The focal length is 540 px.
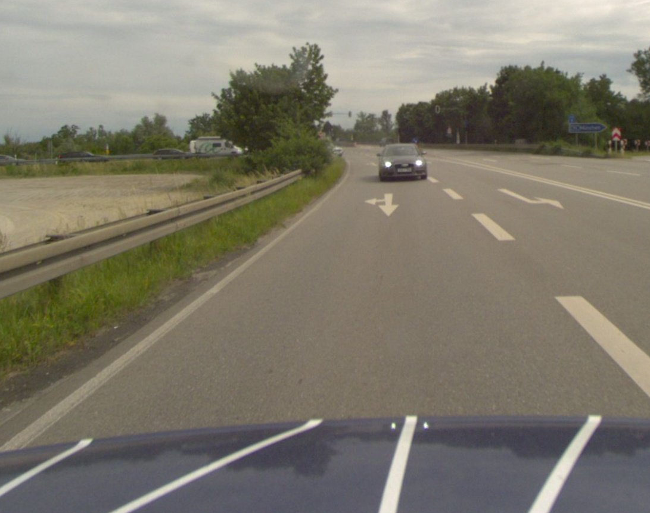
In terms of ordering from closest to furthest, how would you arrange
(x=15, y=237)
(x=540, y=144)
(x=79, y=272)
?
(x=79, y=272)
(x=15, y=237)
(x=540, y=144)

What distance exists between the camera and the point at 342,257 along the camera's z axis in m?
8.05

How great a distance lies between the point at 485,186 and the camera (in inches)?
675

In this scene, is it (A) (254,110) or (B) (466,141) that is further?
(B) (466,141)

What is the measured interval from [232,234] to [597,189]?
1082cm

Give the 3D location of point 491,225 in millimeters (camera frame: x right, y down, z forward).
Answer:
(3149, -540, 9871)

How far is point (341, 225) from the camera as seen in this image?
11.1 m

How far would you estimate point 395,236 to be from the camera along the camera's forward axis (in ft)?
31.1

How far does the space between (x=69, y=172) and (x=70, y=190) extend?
73.3ft

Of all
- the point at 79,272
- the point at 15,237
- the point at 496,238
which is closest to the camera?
the point at 79,272

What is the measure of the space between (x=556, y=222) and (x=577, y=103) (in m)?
39.2

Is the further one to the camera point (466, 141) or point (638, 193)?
point (466, 141)

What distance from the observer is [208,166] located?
61326mm

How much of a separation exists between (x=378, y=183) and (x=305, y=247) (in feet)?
42.6

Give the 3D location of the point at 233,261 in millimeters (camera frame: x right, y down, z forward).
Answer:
(-1240, 28, 8271)

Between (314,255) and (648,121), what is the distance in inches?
3111

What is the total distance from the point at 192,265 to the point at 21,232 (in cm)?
1830

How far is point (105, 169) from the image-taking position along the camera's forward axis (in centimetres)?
6137

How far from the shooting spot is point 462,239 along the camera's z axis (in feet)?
28.7

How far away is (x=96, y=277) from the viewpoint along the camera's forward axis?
5589 mm

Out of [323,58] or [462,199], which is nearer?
[462,199]

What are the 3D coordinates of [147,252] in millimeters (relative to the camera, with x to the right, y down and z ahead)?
(-1907, -92, 6573)

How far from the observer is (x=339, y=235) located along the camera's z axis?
996 centimetres
